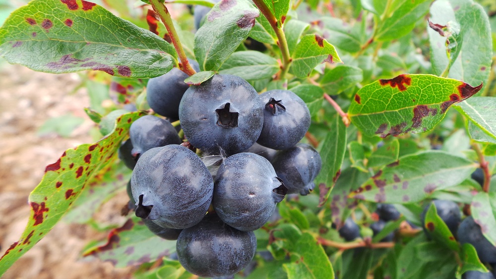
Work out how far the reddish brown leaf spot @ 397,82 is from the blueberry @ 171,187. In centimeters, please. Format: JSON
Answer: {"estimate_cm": 5.8}
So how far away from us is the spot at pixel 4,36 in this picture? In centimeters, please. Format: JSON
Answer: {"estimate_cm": 7.8}
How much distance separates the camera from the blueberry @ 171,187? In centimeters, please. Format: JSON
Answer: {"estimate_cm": 7.6}
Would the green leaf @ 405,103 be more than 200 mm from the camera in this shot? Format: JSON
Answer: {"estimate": false}
